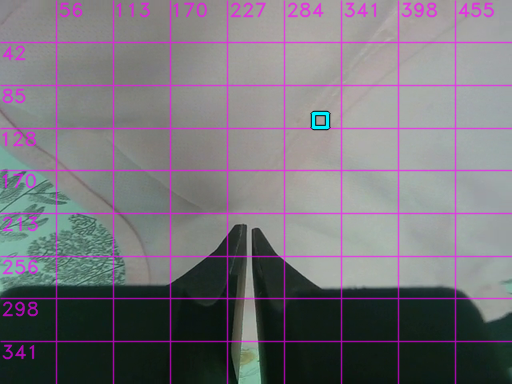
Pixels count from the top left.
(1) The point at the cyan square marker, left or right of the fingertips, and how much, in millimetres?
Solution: right 35
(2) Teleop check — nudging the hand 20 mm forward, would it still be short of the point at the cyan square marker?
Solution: Yes
